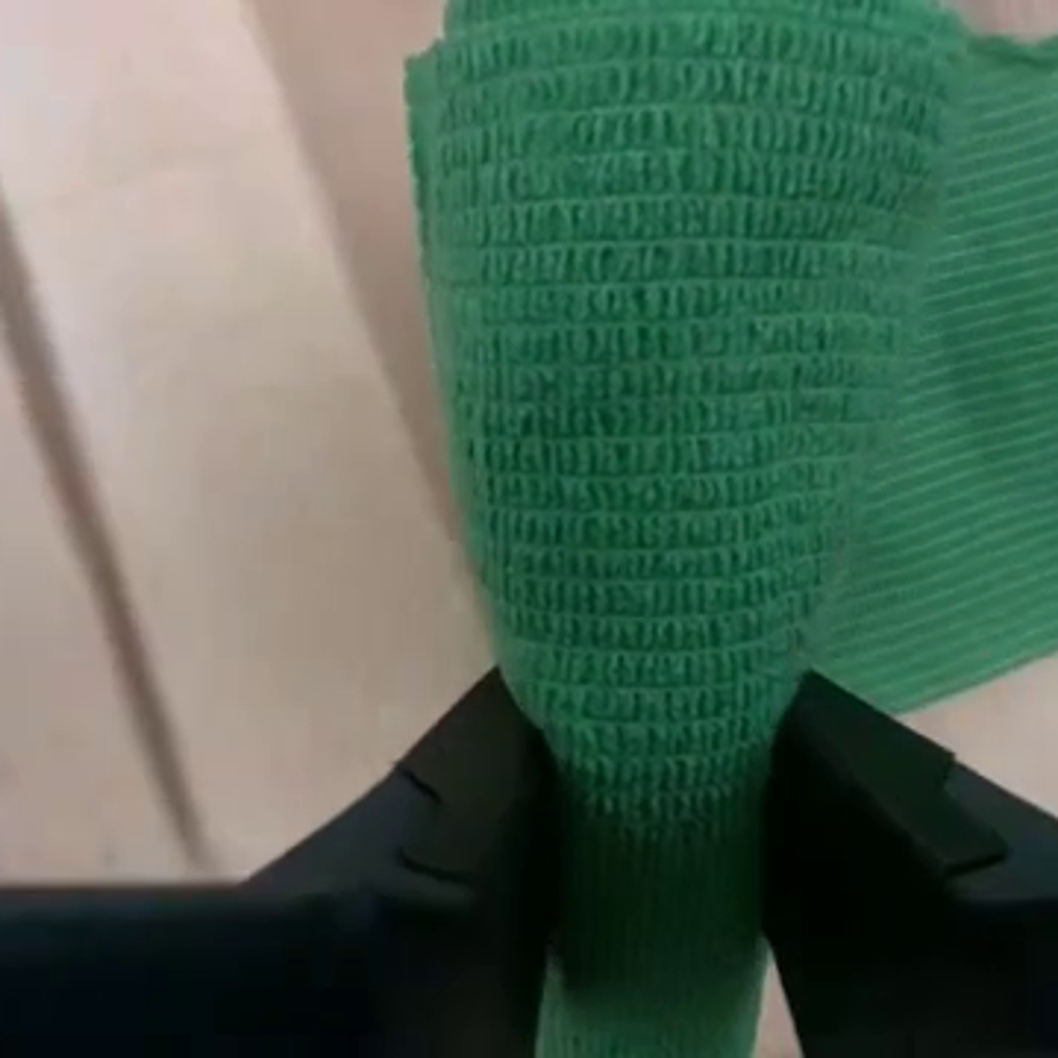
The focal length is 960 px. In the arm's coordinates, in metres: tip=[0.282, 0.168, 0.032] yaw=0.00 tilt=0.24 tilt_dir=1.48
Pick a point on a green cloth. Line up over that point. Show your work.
Green cloth: pixel (727, 386)
Spot straight below the gripper: (656, 686)
Offset right in the picture ≈ 0.001 m
Offset up in the picture ≈ 0.033 m
Picture right, in the arm's axes = (cos(yaw), sin(yaw)) = (cos(0.00), sin(0.00)) = (1.000, 0.000)
Picture up, in the arm's axes = (-sin(yaw), cos(yaw)) = (0.000, 1.000)
Move = offset right × picture right + offset up × picture up = 0.001 × (1.000, 0.000) + 0.033 × (0.000, 1.000) = (0.001, 0.033) m
Target = tip + move = (0.282, 0.168) + (0.001, 0.033) = (0.283, 0.201) m
Distance to move = √(0.001² + 0.033²) = 0.033 m
Lined up before moving (within 0.02 m)? 0.033 ≥ 0.02, so no
